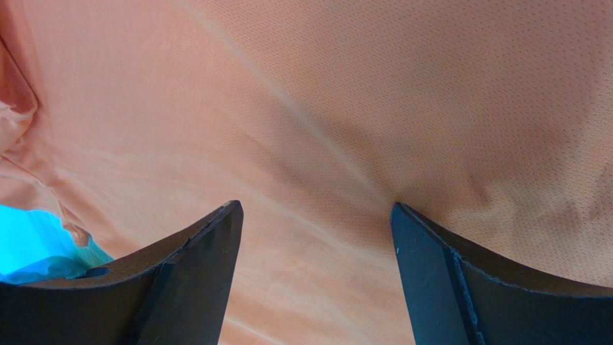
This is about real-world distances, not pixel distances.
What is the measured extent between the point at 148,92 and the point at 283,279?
0.146 metres

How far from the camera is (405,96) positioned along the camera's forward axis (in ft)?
0.403

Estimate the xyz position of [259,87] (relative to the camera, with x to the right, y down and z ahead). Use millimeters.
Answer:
(-22, -40, 161)

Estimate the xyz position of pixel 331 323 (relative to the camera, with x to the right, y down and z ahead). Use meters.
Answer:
(0.016, 0.098, 0.219)

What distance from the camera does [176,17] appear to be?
168mm

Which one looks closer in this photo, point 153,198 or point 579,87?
point 579,87

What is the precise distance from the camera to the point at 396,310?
0.600 feet

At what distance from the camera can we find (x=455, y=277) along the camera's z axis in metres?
0.082

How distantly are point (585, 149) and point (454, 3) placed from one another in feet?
0.197

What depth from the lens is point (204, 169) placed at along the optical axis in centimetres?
21.6

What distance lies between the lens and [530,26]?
0.093 m

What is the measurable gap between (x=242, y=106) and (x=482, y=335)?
14.1 cm

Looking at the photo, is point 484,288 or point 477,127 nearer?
point 484,288

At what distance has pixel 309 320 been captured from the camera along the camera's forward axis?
0.232 meters

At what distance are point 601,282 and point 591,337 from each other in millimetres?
97

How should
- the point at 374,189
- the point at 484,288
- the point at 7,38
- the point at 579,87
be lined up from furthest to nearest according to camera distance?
the point at 7,38 → the point at 374,189 → the point at 579,87 → the point at 484,288

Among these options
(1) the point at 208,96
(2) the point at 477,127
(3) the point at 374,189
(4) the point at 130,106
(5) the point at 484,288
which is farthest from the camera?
(4) the point at 130,106

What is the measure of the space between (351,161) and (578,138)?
8.2cm

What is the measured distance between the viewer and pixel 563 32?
90mm

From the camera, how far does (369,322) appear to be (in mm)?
199

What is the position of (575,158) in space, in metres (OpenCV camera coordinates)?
(0.084, -0.004, 0.102)

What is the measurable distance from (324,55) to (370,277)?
117mm

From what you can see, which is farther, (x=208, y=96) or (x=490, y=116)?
(x=208, y=96)
